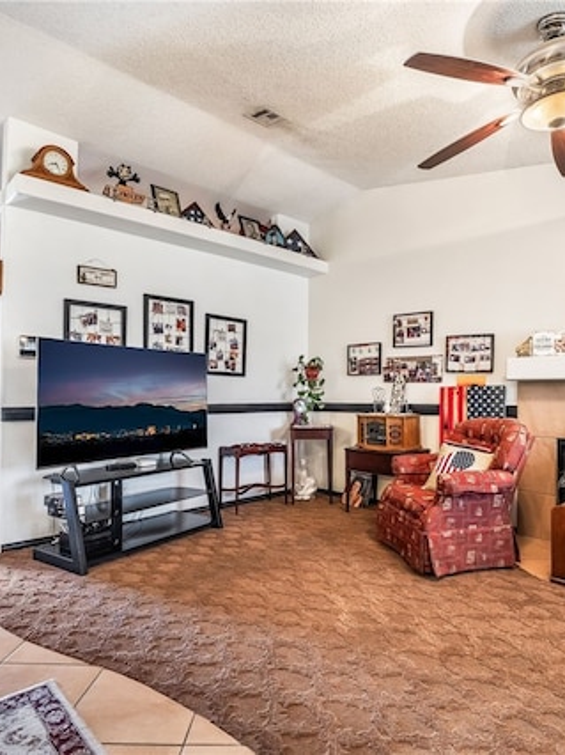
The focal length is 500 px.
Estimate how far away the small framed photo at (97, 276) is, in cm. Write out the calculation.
Edges: (76, 273), (118, 279)
Real span ≈ 33.2 cm
Span in the image = √((118 - 76)² + (279 - 273)²) = 42 px
Depth = focal length · real span / span in the image = 500 · 33.2 / 42 = 395.2 cm
